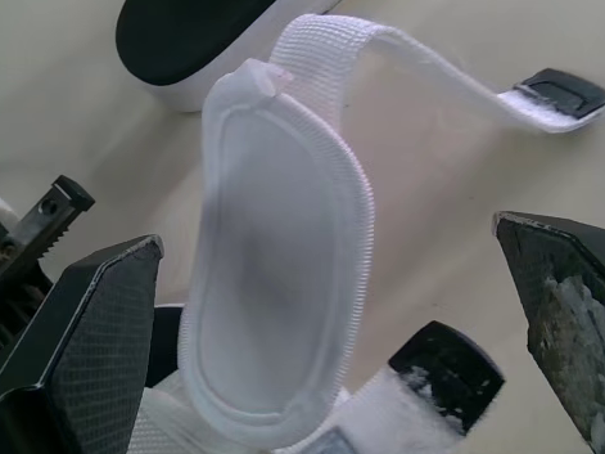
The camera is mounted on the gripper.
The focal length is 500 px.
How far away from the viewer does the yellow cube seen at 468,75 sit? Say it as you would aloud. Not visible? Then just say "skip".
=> skip
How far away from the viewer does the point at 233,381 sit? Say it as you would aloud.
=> Eleven centimetres
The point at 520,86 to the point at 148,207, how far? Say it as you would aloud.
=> Fifteen centimetres
